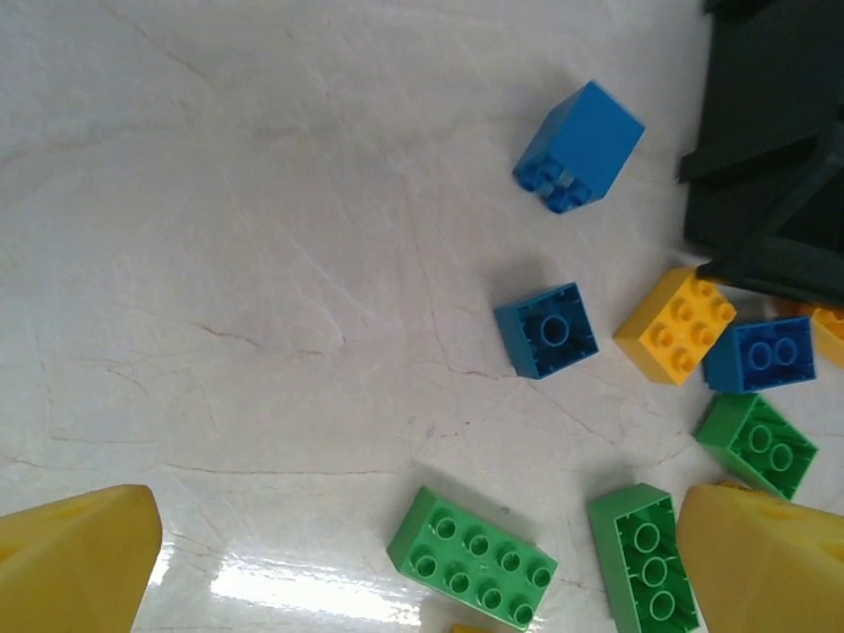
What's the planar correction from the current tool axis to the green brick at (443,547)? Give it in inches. right by 0.4, down by 3.9
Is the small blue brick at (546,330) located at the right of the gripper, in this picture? Yes
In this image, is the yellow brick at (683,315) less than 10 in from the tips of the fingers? Yes
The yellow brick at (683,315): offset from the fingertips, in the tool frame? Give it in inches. right by 4.8, down by 1.2, forward by 5.7
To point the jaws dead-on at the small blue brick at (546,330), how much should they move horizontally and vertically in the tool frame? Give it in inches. right by 2.2, down by 1.2
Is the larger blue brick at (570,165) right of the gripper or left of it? right
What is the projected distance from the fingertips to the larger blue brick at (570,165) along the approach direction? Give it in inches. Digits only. 5.7
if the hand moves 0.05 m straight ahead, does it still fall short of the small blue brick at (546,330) Yes
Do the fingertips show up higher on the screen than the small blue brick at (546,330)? No
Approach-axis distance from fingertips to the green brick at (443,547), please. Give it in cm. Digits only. 7.5
